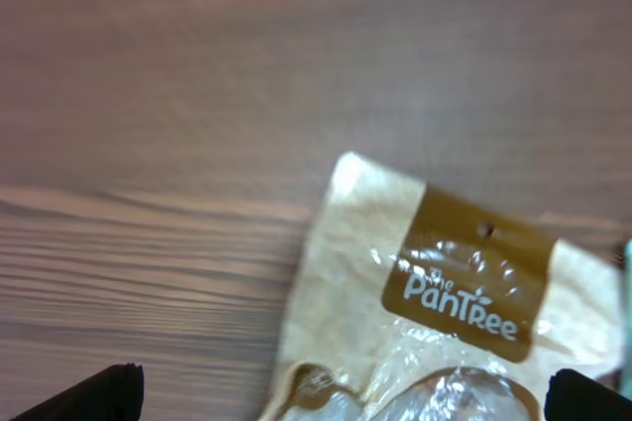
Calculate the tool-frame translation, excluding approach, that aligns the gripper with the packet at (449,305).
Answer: right 0.046 m, down 0.037 m
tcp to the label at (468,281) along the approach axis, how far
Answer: 0.098 m
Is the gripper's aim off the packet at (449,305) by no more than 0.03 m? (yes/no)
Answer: no
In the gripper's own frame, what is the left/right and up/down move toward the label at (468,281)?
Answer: right 0.056 m, down 0.030 m
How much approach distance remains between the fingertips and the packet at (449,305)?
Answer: 0.089 m
